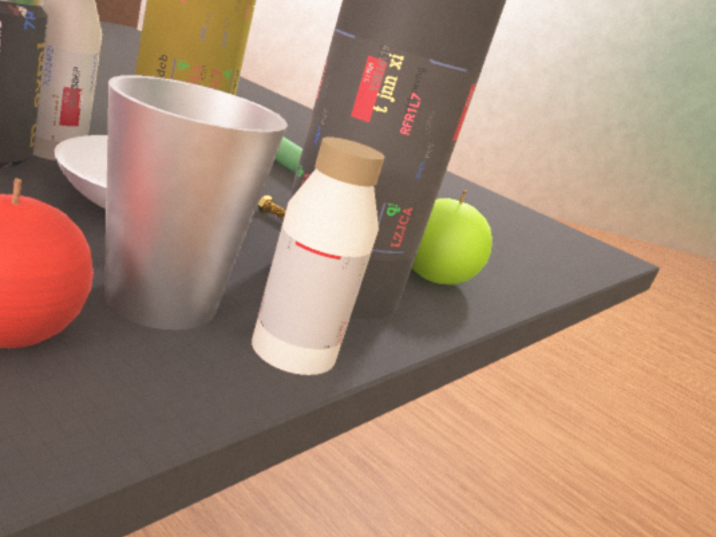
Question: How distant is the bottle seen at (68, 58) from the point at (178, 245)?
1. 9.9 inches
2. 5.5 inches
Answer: 1

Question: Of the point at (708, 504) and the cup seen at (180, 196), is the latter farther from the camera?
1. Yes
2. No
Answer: 2

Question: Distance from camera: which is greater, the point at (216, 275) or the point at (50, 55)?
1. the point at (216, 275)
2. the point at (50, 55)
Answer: 2

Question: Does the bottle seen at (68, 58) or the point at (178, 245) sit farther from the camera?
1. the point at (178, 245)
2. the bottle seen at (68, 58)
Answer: 2

